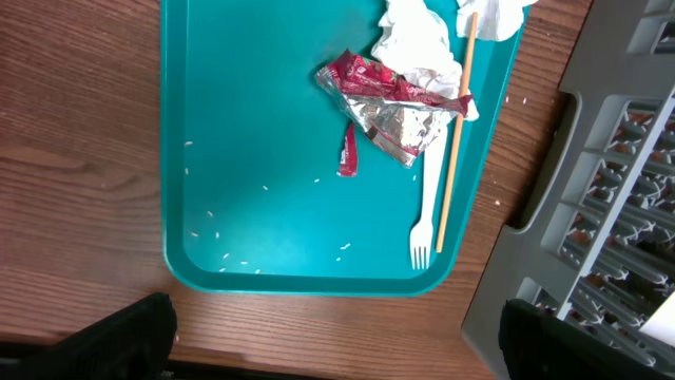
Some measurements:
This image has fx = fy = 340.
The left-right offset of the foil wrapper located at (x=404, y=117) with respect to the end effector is 5.8 centimeters to the right.
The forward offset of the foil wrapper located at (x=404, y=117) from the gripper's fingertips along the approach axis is 23.2 centimeters.
